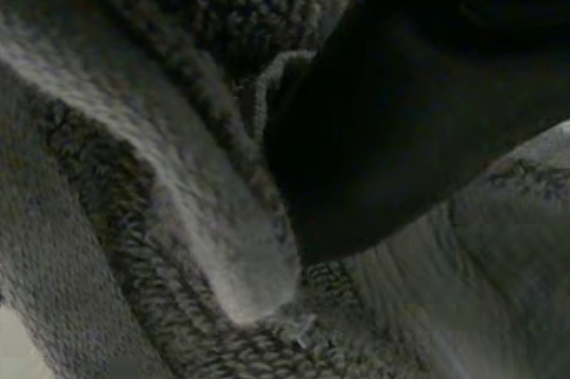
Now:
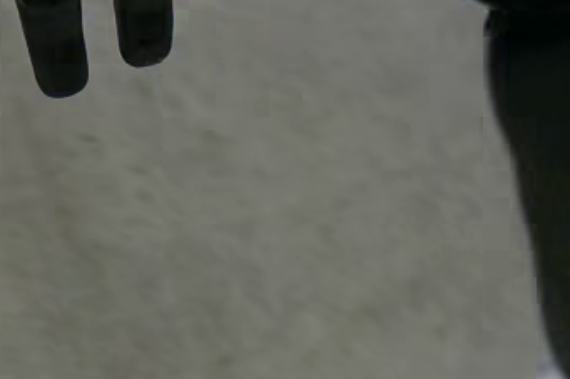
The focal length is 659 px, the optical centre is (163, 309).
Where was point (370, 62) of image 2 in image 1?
out of view
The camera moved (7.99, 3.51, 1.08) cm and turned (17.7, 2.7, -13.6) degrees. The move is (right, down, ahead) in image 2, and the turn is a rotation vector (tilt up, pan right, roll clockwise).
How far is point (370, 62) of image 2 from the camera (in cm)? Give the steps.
Same point in image 1: out of view, so can't triangulate
Estimated depth ≈ 73.5 cm
